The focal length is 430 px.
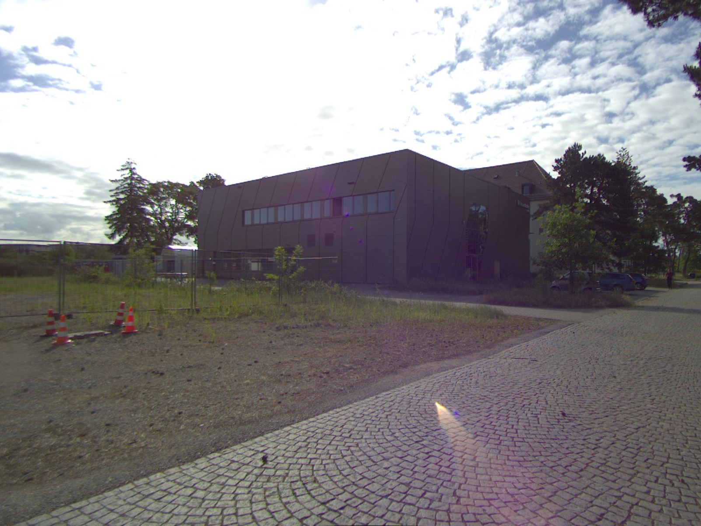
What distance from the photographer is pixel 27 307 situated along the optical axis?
1368cm

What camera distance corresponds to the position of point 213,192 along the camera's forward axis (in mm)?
49937

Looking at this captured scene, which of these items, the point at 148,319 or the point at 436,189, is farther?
the point at 436,189

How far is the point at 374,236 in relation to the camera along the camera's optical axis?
3429cm

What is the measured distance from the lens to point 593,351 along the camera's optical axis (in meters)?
7.40

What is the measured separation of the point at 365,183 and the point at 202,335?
2757 cm

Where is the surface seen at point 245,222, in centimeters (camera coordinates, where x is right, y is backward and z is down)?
(-1095, -4578, -412)

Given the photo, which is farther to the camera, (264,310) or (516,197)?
(516,197)

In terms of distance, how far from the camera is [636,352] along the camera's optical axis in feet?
24.2

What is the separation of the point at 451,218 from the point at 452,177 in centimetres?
358

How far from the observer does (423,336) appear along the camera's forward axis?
9.26 metres

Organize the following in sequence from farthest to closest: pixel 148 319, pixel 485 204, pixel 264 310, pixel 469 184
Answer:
pixel 485 204
pixel 469 184
pixel 264 310
pixel 148 319

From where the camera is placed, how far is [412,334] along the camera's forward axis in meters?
9.55

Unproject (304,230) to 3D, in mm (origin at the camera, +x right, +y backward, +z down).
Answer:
(-4189, -39931, -2887)

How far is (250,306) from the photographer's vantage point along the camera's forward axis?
14162mm

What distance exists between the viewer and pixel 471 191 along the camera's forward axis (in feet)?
135

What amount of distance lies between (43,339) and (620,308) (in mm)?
17425

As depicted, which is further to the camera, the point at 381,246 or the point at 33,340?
the point at 381,246

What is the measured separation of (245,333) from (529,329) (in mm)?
6618

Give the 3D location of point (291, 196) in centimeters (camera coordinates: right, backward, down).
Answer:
(-549, -4089, -602)

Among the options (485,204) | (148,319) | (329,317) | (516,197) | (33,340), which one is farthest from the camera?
(516,197)

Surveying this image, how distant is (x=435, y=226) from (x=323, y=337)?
28.6 m

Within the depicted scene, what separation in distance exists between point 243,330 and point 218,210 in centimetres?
4208
